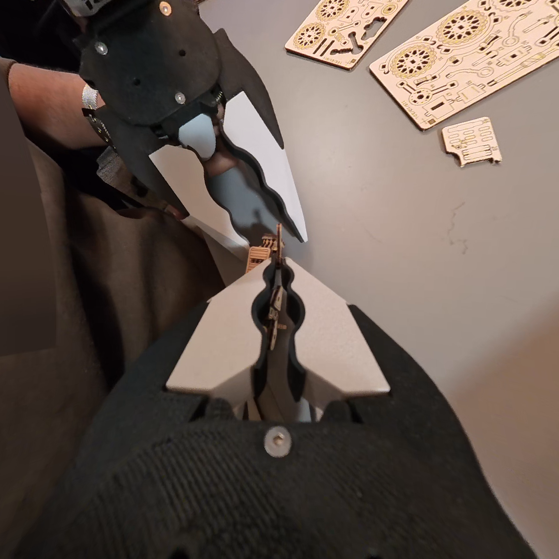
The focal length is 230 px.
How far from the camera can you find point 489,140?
0.531ft

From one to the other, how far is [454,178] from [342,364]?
0.171 m

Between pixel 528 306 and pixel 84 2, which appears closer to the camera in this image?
pixel 84 2

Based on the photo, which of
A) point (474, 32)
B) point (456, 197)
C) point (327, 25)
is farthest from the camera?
point (327, 25)

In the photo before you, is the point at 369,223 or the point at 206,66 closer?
the point at 206,66

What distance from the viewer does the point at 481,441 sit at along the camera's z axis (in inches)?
5.01

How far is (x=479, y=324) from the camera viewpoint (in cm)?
14.1

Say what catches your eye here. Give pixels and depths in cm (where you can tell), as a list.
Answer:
- model (257,257)
- small loose panel (470,142): 16.6 cm
- thin wooden strip (276,299): 15.4 cm

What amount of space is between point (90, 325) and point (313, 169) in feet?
0.692

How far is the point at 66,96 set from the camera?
22.1cm

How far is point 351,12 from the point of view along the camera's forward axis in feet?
0.765

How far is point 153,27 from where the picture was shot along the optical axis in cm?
12.6

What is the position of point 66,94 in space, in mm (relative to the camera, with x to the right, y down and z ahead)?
(-200, -174, 221)

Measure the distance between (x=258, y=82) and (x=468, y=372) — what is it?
8.48 inches

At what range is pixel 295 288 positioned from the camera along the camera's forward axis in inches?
4.07

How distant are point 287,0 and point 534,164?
1.058ft

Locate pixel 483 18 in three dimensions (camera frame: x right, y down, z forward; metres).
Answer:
(0.162, -0.206, 0.186)

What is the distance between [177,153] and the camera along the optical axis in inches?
5.66
